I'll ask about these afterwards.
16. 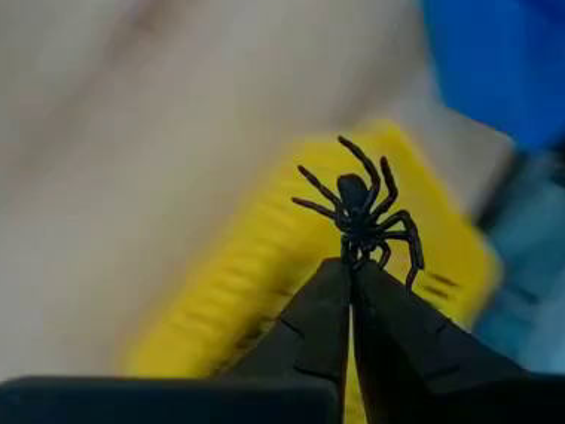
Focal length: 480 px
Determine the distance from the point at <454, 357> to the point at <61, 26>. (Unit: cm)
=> 16.3 cm
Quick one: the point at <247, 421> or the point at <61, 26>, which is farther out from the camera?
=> the point at <61, 26>
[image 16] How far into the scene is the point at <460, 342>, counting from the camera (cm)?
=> 6.6 cm
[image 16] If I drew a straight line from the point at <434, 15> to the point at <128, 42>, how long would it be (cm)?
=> 14.6 cm
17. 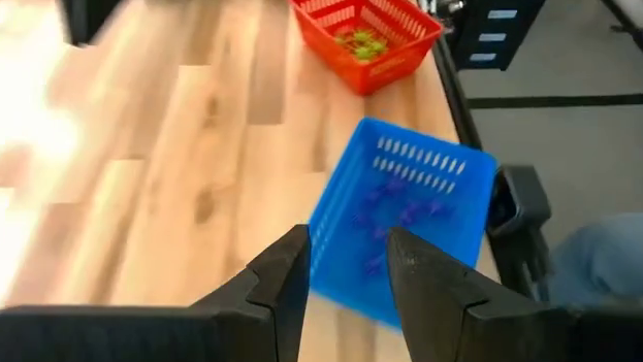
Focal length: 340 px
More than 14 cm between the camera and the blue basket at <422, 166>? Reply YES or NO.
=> YES
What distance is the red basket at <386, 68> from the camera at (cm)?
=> 36.4 cm
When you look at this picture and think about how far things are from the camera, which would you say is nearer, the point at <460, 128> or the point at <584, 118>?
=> the point at <460, 128>
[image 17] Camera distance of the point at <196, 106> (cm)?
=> 38.3 cm
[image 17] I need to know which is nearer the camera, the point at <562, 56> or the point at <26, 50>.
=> the point at <26, 50>
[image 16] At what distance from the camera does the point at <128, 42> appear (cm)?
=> 17.6 cm
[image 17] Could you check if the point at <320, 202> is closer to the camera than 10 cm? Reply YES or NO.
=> NO
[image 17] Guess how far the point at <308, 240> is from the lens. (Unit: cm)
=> 9.2 cm
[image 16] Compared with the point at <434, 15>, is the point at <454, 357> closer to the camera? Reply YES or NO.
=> YES
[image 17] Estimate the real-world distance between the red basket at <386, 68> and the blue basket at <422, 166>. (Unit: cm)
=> 12.9 cm
